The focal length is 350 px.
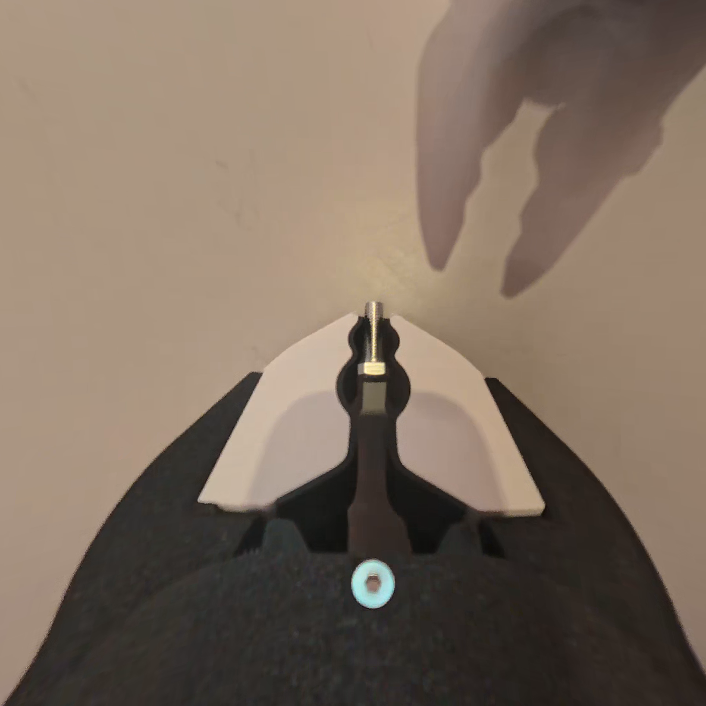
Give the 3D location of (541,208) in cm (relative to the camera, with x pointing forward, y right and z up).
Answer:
(14.0, 8.1, 6.2)

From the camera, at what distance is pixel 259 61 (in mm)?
150

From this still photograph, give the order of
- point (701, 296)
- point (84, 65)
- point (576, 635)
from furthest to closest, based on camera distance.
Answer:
1. point (84, 65)
2. point (701, 296)
3. point (576, 635)

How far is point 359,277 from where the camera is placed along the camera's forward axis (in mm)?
147

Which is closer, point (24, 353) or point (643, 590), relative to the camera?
point (643, 590)

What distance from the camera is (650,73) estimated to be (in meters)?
0.134

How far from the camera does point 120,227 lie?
0.513 feet

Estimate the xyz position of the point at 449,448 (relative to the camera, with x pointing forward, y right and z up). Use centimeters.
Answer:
(7.4, 2.1, -2.0)

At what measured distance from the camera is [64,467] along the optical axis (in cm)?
15.9

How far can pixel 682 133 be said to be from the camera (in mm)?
134

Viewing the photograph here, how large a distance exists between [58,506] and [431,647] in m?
0.178

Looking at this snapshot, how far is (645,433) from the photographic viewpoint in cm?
13.6

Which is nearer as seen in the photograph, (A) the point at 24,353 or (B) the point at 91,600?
(B) the point at 91,600

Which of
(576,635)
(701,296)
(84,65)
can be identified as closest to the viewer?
(576,635)

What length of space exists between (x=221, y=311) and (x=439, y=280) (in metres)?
0.094

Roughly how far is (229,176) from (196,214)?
0.022 m

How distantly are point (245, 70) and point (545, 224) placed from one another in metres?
0.145

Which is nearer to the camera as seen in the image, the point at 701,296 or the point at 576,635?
the point at 576,635

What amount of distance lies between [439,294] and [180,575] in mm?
124

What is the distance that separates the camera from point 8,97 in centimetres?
16.0

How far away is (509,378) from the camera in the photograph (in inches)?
5.58

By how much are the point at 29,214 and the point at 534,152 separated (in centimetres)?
21.9

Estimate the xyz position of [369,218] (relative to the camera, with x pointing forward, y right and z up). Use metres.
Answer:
(0.147, 0.008, 0.058)
